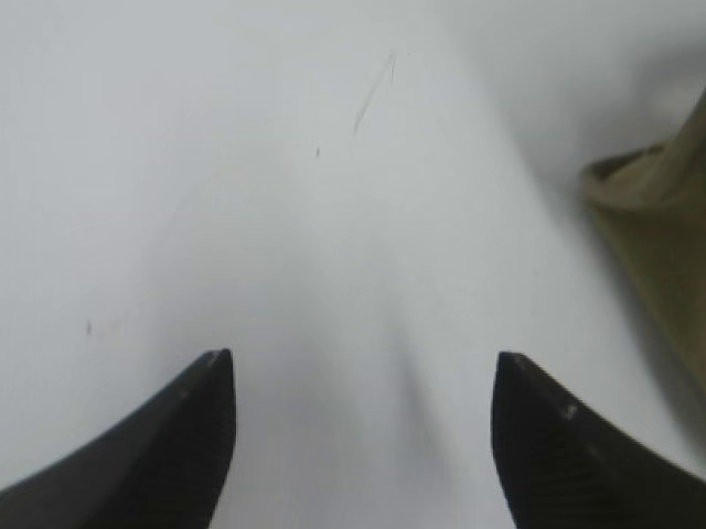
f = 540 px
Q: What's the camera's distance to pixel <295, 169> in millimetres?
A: 245 millimeters or so.
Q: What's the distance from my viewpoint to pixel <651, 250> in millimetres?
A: Looks like 213 millimeters.
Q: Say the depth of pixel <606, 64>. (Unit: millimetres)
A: Around 264 millimeters.
